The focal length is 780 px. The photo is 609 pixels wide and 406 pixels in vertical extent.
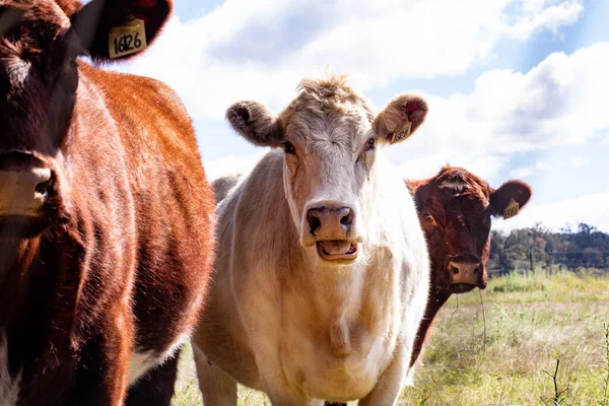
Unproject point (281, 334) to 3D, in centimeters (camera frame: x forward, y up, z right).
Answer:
(516, -87, -15)

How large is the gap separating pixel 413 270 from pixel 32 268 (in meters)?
3.04

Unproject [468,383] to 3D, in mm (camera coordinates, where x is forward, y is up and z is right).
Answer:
(7941, -1846, 1679)

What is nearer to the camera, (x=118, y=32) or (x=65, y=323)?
(x=65, y=323)

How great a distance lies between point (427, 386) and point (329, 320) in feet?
9.70

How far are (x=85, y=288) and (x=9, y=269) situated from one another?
36 centimetres

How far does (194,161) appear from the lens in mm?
5398

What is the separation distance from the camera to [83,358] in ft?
10.6

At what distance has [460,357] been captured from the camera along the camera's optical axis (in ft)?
30.5

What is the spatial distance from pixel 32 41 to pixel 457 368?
22.5 feet

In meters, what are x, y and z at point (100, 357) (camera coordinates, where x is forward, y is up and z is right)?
(3.29, -0.66, -0.86)

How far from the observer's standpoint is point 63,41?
3.09 metres

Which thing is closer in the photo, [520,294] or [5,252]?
[5,252]

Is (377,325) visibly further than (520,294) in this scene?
No

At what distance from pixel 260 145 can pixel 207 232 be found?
0.67 metres

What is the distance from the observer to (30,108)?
281 cm

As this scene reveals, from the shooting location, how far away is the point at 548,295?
56.8ft

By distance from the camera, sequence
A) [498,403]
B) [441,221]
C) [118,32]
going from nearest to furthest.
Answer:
[118,32]
[498,403]
[441,221]

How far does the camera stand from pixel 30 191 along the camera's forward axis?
8.41ft

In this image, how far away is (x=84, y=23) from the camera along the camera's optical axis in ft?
11.3

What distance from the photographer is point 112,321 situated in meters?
3.36

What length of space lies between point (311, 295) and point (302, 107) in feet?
4.03

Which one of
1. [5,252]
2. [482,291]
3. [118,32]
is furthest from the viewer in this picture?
[482,291]
